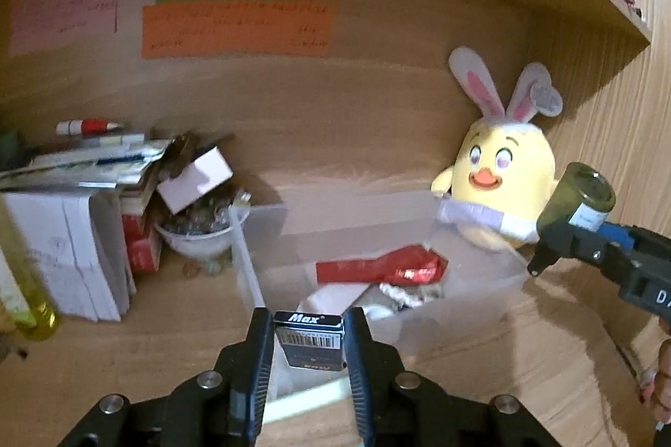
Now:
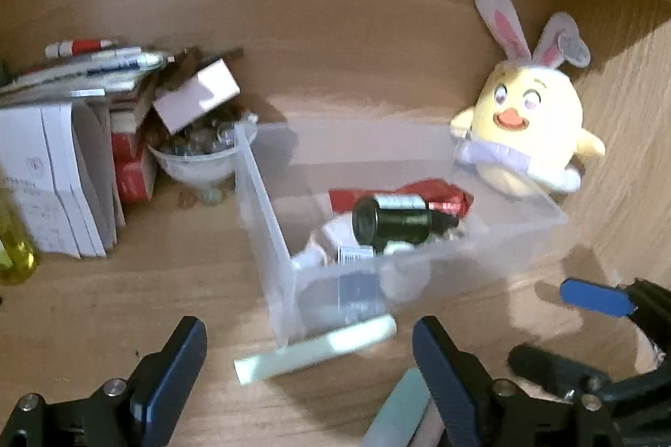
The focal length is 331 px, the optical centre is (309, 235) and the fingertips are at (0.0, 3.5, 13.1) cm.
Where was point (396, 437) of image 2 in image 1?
out of view
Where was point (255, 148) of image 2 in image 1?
[248, 226]
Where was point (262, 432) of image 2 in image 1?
out of view
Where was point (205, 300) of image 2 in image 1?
[208, 360]
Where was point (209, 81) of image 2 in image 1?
[205, 167]
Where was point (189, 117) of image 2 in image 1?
[189, 200]
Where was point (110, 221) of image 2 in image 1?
[124, 291]
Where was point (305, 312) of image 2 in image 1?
[289, 371]
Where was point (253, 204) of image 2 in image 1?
[245, 279]
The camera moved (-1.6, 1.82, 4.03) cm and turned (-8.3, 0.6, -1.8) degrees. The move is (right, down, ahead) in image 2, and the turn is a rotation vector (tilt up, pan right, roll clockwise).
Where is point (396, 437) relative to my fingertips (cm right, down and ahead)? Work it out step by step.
Same point in image 1: out of view, so can't triangulate
Depth ≈ 15.2 cm
Right of the camera ≈ 4.8 cm
Down from the camera ≈ 11.0 cm
From the fingertips = (right, down, depth) - fingertips = (4.8, 11.0, 15.2) - (0.0, 3.5, 13.1) = (4.8, 7.5, 2.1) cm
Between the fingers? no
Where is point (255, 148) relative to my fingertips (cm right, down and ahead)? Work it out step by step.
Same point in image 1: (248, 226)
Lens distortion: too large to triangulate
Depth ≈ 27.0 cm
Right of the camera ≈ -4.6 cm
Down from the camera ≈ -7.4 cm
From the fingertips = (right, down, depth) - fingertips = (-4.6, -7.4, 27.0) - (0.0, 3.5, 13.1) = (-4.6, -10.9, 13.9) cm
Between the fingers? no
